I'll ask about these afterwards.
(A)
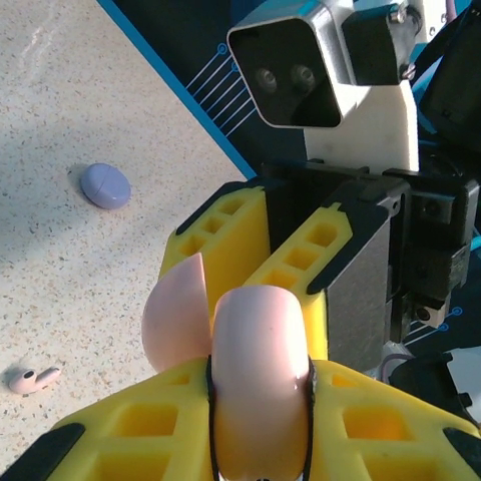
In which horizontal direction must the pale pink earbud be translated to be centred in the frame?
right
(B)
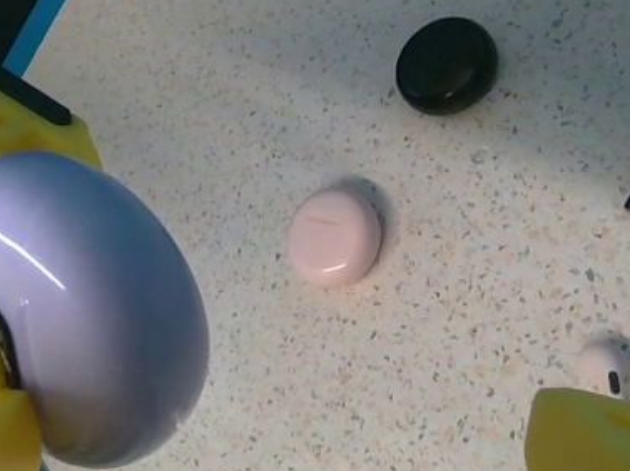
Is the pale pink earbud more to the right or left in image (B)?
right
